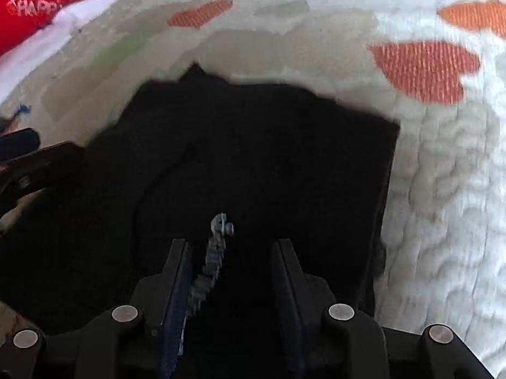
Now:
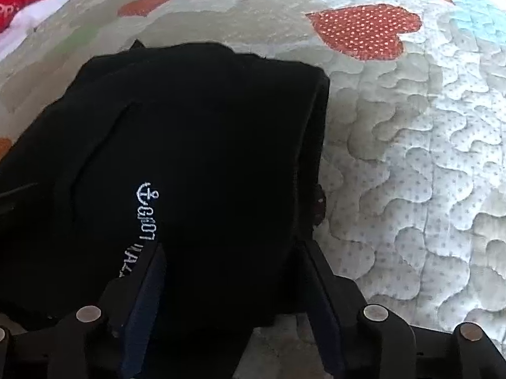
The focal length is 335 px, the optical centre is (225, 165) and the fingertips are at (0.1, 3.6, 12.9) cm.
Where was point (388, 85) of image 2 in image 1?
[448, 134]
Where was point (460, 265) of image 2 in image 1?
[501, 325]
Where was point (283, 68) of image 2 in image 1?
[359, 120]
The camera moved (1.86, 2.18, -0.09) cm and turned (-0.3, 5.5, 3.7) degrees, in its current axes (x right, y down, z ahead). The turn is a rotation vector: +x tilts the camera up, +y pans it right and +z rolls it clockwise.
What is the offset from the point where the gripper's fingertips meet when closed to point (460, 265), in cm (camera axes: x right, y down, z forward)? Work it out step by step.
Same point in image 1: (501, 325)
Lens distortion: too large to triangulate
Depth by eye ≈ 11.2 cm
Right of the camera ≈ 10.0 cm
Down from the camera ≈ 4.3 cm
From the fingertips = (right, down, depth) - fingertips = (10.0, 4.3, 11.2) - (0.1, 3.6, 12.9) = (9.9, 0.7, -1.7) cm
Between the fingers? no
